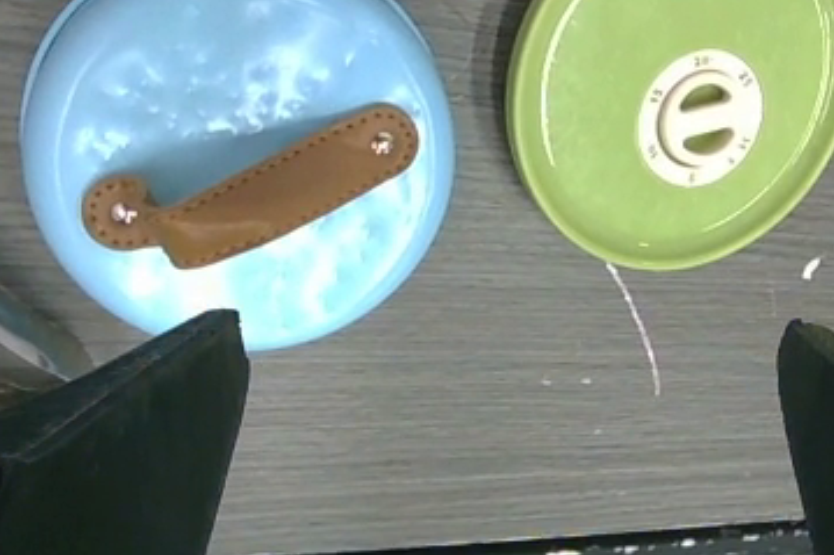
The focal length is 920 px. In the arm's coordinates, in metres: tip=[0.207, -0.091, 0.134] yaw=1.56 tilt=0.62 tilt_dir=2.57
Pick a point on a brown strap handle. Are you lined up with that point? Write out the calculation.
Brown strap handle: at (365, 149)
Where the gripper would land, going straight down: (382, 169)
Offset right in the picture: about -0.004 m
Offset up in the picture: about 0.005 m
Picture right, in the arm's axes = (cos(yaw), sin(yaw)) = (cos(1.56), sin(1.56)) = (0.011, 1.000)
Picture up, in the arm's axes = (-sin(yaw), cos(yaw)) = (-1.000, 0.011)
Move = offset right * picture right + offset up * picture up = -0.004 * (0.011, 1.000) + 0.005 * (-1.000, 0.011) = (-0.005, -0.004) m
New position = tip + move = (0.207, -0.091) + (-0.005, -0.004) = (0.202, -0.095) m
Distance to move = sqrt((-0.005)^2 + (-0.004)^2) = 0.006 m
Lined up (within 0.02 m)? 0.006 < 0.02, so yes
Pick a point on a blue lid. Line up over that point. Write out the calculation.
Blue lid: at (214, 49)
Where the gripper would land, going straight down: (382, 169)
Offset right in the picture: about -0.037 m
Offset up in the picture: about 0.032 m
Picture right, in the arm's axes = (cos(yaw), sin(yaw)) = (cos(1.56), sin(1.56)) = (0.011, 1.000)
Picture up, in the arm's axes = (-sin(yaw), cos(yaw)) = (-1.000, 0.011)
Move = offset right * picture right + offset up * picture up = -0.037 * (0.011, 1.000) + 0.032 * (-1.000, 0.011) = (-0.032, -0.037) m
New position = tip + move = (0.207, -0.091) + (-0.032, -0.037) = (0.175, -0.128) m
Distance to move = sqrt((-0.032)^2 + (-0.037)^2) = 0.049 m
Lined up before the move (within 0.02 m)? 0.049 >= 0.02, so no
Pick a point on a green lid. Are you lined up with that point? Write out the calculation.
Green lid: at (686, 61)
Where the gripper would land, going straight down: (382, 169)
Offset right in the picture: about 0.095 m
Offset up in the picture: about 0.020 m
Picture right, in the arm's axes = (cos(yaw), sin(yaw)) = (cos(1.56), sin(1.56)) = (0.011, 1.000)
Picture up, in the arm's axes = (-sin(yaw), cos(yaw)) = (-1.000, 0.011)
Move = offset right * picture right + offset up * picture up = 0.095 * (0.011, 1.000) + 0.020 * (-1.000, 0.011) = (-0.019, 0.095) m
New position = tip + move = (0.207, -0.091) + (-0.019, 0.095) = (0.188, 0.004) m
Distance to move = sqrt((-0.019)^2 + 0.095^2) = 0.097 m
Lined up (within 0.02 m)? 0.097 >= 0.02, so no
